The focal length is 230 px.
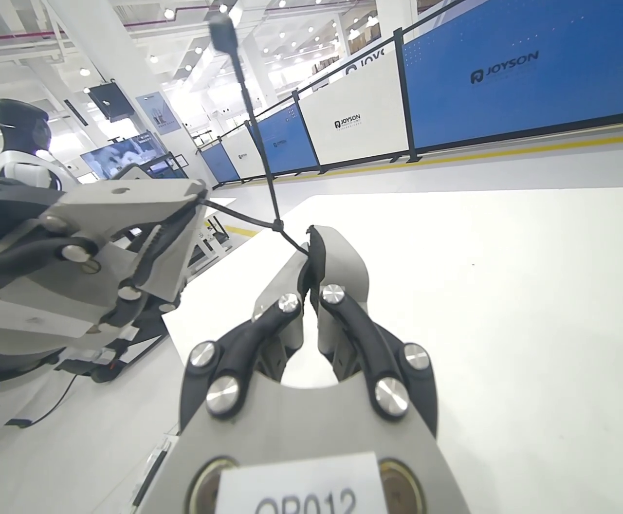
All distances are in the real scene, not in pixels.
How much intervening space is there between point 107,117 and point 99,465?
5698 mm

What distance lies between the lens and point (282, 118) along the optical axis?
10.429ft

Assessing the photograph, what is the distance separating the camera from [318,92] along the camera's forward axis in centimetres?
260.4

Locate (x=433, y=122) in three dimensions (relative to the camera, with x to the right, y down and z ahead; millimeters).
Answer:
(1114, -1157, 2078)

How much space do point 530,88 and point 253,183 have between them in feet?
12.923

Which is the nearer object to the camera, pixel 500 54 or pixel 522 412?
pixel 522 412

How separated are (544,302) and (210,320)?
496 millimetres

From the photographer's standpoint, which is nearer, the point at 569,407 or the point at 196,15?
the point at 569,407

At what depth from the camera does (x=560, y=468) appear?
0.484 feet

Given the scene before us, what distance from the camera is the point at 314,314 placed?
1.125 feet

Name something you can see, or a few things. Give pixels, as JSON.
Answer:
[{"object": "black zip tie", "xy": [262, 160]}]

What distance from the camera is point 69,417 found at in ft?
4.363

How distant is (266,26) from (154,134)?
331.7 centimetres

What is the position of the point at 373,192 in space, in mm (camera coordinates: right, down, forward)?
(564, -515, 2120)

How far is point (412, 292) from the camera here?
12.23 inches

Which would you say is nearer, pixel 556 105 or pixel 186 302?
pixel 186 302

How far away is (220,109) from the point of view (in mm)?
5266

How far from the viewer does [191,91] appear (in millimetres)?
4977
